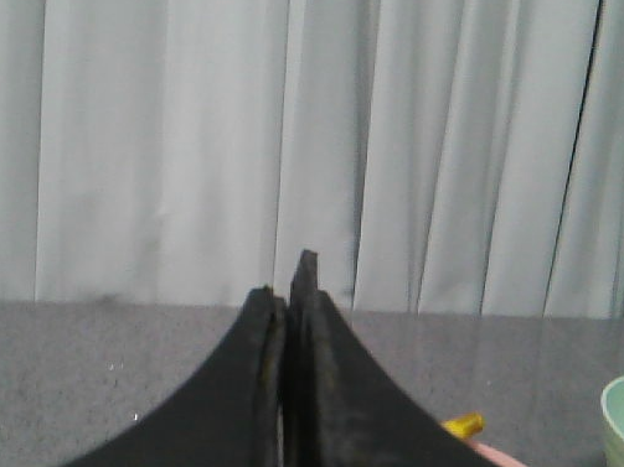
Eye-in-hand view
Measured from the camera, the surface at x=243, y=102 is 791 mm away.
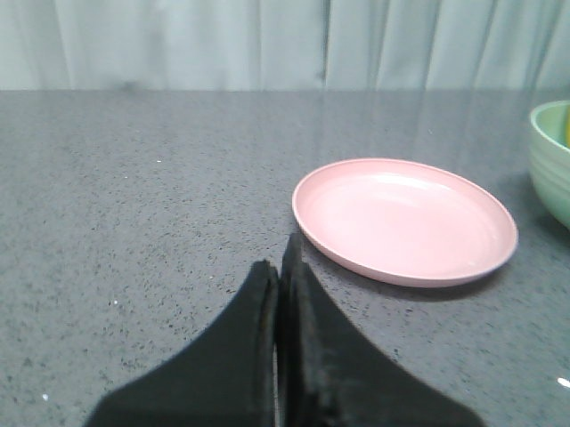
Measured from the camera, the surface at x=336, y=173 is 475 mm away.
